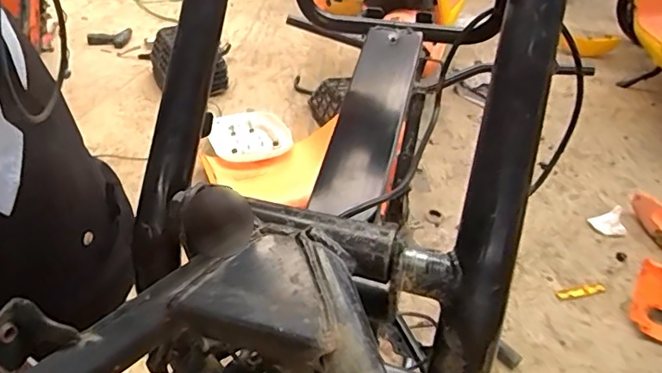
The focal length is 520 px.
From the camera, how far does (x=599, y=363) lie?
1.332 metres

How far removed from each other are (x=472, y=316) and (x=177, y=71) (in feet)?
0.763

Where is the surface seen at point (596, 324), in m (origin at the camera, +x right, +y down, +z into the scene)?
(0.641, 0.328, 1.419)

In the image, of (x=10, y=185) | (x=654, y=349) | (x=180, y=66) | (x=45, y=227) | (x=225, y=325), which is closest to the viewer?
(x=225, y=325)

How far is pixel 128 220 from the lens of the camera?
0.668m

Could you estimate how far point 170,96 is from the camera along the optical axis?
33.1cm

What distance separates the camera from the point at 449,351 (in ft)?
0.974

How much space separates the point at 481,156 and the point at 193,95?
0.186 m

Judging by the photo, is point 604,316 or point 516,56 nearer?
point 516,56

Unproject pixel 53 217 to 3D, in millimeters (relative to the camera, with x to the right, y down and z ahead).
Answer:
(-286, 31, 511)

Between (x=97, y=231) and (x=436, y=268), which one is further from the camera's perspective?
(x=97, y=231)

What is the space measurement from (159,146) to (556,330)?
1305 millimetres

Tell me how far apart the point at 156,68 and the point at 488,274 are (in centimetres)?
190.3

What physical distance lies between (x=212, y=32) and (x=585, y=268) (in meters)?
1.507

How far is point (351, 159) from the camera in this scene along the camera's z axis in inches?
32.01

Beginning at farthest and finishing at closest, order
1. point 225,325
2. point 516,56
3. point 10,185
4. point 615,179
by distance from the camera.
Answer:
point 615,179
point 10,185
point 516,56
point 225,325

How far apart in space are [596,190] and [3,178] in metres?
1.910

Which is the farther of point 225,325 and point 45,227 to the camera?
point 45,227

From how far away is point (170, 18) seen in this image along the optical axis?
2.626 metres

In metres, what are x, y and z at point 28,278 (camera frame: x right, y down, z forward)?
(-0.292, 0.088, 0.482)

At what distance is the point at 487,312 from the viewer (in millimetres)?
296

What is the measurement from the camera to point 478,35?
0.531 m

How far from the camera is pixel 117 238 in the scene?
642mm
